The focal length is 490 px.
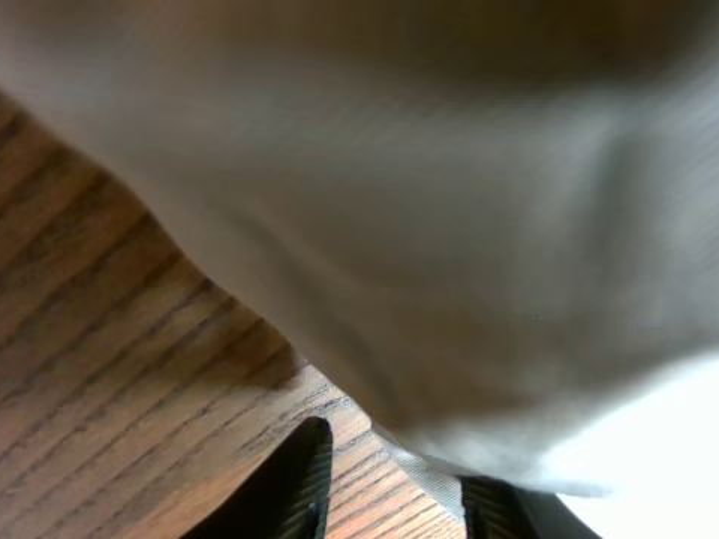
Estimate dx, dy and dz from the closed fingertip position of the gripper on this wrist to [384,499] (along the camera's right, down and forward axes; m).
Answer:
(-0.001, 0.028, 0.035)

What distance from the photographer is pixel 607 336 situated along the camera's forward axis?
0.097 meters

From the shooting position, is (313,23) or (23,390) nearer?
(313,23)

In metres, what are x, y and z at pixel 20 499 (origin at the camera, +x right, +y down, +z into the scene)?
(-0.071, 0.048, 0.108)

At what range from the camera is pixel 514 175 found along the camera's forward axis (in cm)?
8.6

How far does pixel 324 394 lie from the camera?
0.366 ft

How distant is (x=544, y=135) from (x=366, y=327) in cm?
4.8

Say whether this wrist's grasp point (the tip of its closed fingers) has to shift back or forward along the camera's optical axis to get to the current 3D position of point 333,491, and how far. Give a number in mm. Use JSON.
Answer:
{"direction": "forward", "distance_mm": 29}

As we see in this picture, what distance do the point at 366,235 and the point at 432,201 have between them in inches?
0.52

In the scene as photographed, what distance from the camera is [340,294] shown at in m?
0.091

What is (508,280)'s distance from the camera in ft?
0.299

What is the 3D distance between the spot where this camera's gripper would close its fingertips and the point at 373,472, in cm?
3.5

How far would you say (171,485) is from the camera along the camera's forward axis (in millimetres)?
114

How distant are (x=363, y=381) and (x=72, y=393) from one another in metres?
0.057

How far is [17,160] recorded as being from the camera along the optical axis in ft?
0.266

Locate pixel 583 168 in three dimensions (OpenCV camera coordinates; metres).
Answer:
(0.042, -0.019, 0.087)

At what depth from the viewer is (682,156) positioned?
0.293ft

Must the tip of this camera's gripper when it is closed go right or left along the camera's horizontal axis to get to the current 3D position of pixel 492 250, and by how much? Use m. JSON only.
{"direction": "right", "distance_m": 0.017}

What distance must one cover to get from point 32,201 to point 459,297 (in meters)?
0.074

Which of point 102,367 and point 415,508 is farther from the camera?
point 415,508

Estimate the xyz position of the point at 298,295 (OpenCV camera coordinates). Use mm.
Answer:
(-11, 5, 94)

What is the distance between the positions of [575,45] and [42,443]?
12.7 cm

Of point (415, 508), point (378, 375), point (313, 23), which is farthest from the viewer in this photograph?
point (415, 508)

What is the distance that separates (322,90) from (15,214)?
0.054 meters

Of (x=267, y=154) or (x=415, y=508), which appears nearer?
(x=267, y=154)

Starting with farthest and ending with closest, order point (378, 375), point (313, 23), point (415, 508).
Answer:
point (415, 508), point (378, 375), point (313, 23)

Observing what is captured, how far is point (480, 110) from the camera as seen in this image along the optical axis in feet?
0.266
